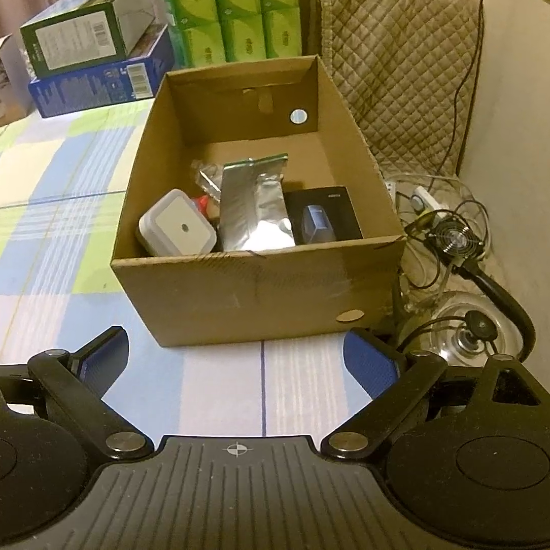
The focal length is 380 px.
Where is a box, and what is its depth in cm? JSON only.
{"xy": [225, 113], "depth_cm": 53.0}
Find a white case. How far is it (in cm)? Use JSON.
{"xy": [174, 228], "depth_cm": 32.7}
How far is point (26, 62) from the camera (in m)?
0.730
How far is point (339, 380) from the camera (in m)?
0.317
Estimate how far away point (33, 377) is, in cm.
7.8
